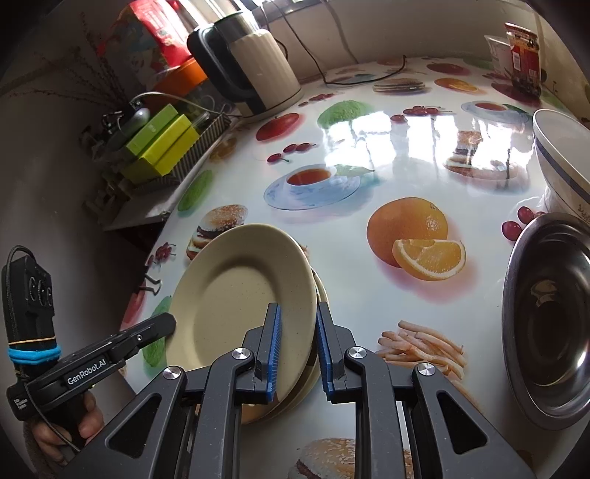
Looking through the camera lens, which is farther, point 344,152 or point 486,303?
point 344,152

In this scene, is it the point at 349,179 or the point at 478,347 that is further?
the point at 349,179

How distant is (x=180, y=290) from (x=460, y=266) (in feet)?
0.731

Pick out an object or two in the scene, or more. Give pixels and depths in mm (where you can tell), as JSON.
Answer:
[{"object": "electric kettle", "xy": [254, 70], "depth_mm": 312}, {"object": "red jar", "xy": [523, 51]}, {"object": "steel bowl", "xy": [549, 324]}]

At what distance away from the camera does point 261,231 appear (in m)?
0.155

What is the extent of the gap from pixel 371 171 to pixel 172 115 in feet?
1.601

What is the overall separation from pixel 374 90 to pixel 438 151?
0.206 metres

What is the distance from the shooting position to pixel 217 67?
25.6 centimetres

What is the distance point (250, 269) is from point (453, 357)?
0.491 ft

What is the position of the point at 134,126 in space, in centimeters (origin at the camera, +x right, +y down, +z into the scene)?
(-37.9, -29.3, 37.7)

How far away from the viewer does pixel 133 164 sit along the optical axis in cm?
42.5

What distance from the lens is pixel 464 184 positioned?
0.492ft

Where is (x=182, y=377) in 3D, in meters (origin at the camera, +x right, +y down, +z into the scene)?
(-0.039, 0.044, 0.062)

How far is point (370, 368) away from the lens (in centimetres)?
6.7

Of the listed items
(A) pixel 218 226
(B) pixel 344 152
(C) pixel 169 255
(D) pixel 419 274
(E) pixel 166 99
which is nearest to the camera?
(D) pixel 419 274

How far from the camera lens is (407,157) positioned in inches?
7.59

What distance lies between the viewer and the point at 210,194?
320 millimetres

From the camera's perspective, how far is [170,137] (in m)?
0.411
